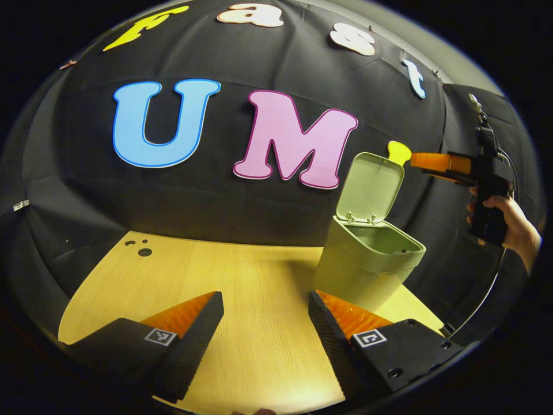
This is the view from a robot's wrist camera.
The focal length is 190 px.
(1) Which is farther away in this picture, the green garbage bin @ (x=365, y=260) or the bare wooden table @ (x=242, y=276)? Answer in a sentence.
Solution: The bare wooden table is more distant.
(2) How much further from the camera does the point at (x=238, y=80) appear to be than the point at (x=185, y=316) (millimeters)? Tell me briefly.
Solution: 250 millimetres.
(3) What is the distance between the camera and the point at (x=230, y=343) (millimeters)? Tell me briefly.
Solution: About 283 millimetres from the camera.
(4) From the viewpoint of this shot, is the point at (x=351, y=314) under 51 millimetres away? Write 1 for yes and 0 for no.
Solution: 0
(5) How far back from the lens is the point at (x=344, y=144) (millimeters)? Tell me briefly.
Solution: 506 millimetres or so.
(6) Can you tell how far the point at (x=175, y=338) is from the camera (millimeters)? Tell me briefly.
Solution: 60 millimetres.
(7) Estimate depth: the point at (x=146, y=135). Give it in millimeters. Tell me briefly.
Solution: Looks like 354 millimetres.
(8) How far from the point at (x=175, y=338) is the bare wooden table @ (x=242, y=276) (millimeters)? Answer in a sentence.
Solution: My estimate is 492 millimetres.
